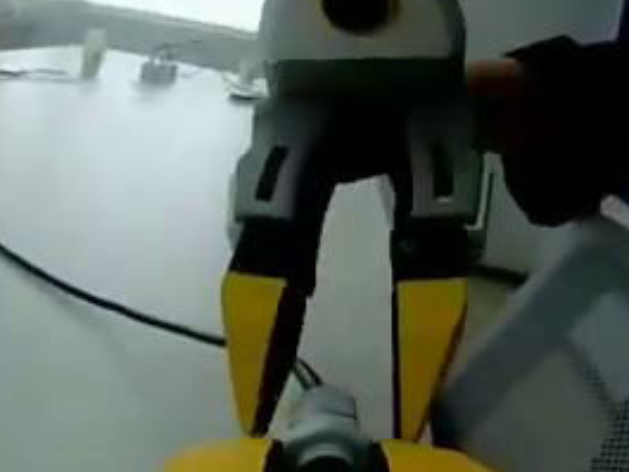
the spot at pixel [36, 328] depth beyond the spot at pixel [404, 3] = 125 millimeters
the small whitish gland at pixel [321, 432] z distance from camera = 116 millimeters
direct distance the small whitish gland at pixel [321, 432]–the spot at pixel [549, 428] = 191 millimeters
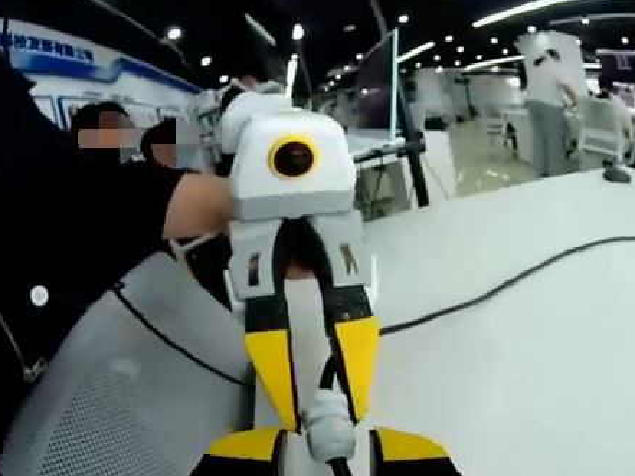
the spot at pixel [147, 350] depth beyond the spot at pixel [107, 404] = 67 millimeters
the spot at pixel [288, 164] z distance from camera = 171 millimeters
direct distance the spot at pixel [147, 350]–the spot at pixel [288, 164] = 212 millimeters
